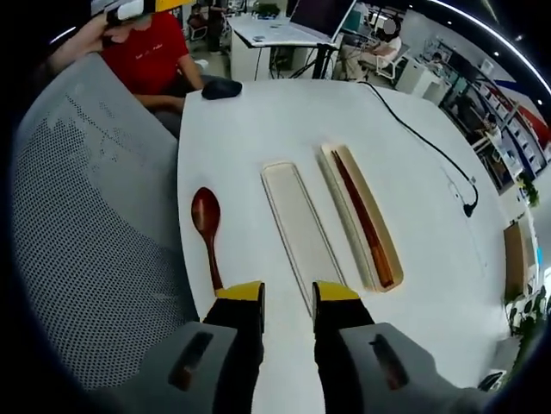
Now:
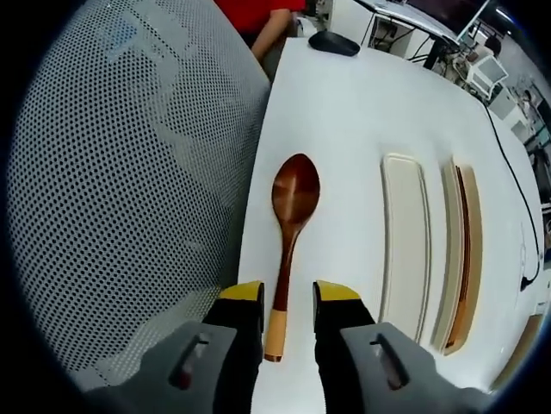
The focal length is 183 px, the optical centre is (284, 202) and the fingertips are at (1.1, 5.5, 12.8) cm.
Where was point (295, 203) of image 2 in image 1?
[205, 219]
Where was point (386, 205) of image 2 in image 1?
[270, 203]
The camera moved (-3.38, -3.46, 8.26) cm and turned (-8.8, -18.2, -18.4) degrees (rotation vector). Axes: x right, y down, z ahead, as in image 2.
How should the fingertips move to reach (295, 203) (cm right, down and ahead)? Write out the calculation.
Same point in image 1: (205, 219)
Lens distortion: small
Without the rotation = (205, 219) rotated by (8.8, 18.2, 18.4) degrees = (270, 176)
Shift in y = 176 − 203 = -27 px
Pixels from centre = 176 − 202 = -26 px
Depth = (focal length × move down − pixels from centre × move ahead) / shift = (183 × (-3.46) − (-26) × 8.26) / (-27) = (-633.18 − (-214.76)) / (-27) = -418.42 / (-27) = 15.5 cm
Right of the camera = (x − centre x) × depth / focal length = (295 − 284) × 15.5 / 183 = 0.9 cm
Down from the camera = (y − centre y) × depth / focal length = (203 − 202) × 15.5 / 183 = 0.1 cm
Offset = (right, down, depth) − fingertips = (0.9, 0.1, 15.5) − (1.1, 5.5, 12.8) = (-0.2, -5.4, 2.7) cm
Between the fingers? no
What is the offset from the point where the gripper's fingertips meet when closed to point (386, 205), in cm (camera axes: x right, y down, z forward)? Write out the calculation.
Same point in image 1: (270, 203)
Lens distortion: too large to triangulate
Depth ≈ 15.7 cm
Right of the camera ≈ 9.8 cm
Down from the camera ≈ 0.3 cm
Offset = (right, down, depth) − fingertips = (9.8, 0.3, 15.7) − (1.1, 5.5, 12.8) = (8.7, -5.2, 2.9) cm
Between the fingers? no
